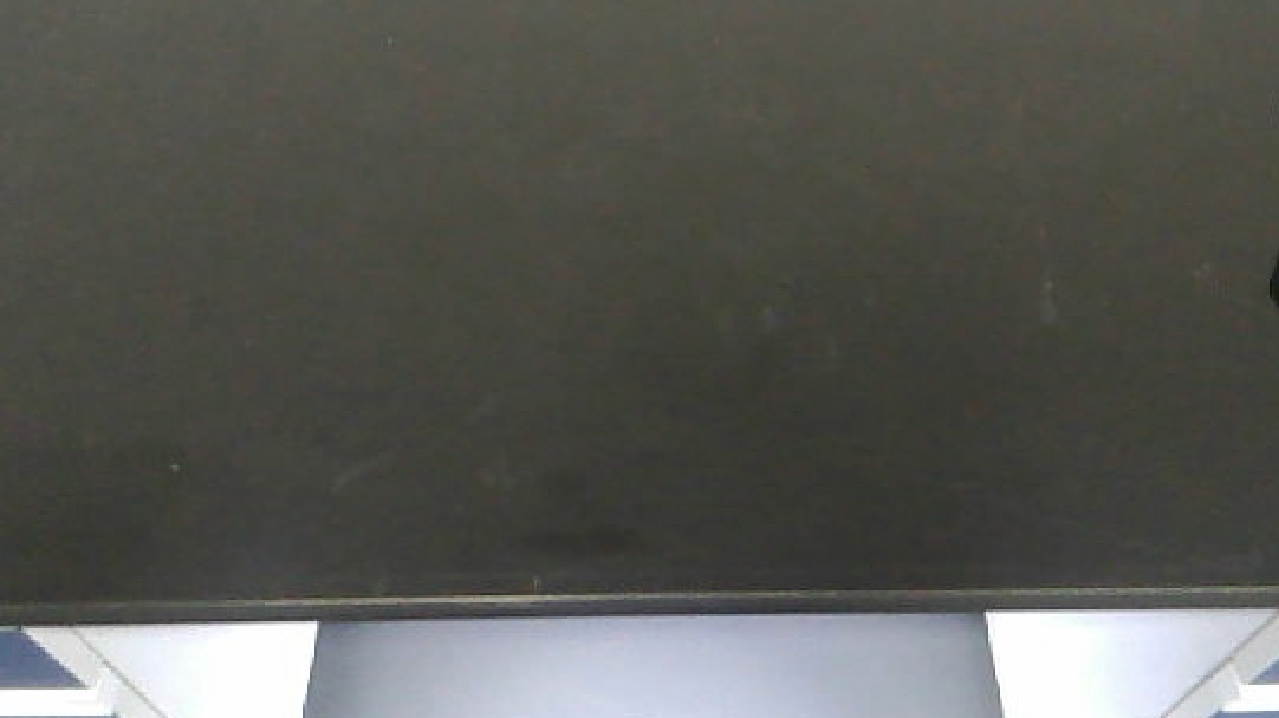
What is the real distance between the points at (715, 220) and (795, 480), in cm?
16.6
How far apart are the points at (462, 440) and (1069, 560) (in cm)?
29.1
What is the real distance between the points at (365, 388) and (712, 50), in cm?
31.4
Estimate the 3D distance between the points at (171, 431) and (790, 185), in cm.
35.3
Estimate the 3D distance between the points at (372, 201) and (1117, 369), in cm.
41.5
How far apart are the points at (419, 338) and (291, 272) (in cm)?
8.5
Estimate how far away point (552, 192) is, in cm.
67.0
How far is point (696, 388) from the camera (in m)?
0.59
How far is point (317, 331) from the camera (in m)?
0.61
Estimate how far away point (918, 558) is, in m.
0.53
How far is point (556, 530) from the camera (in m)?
0.54
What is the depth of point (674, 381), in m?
0.59
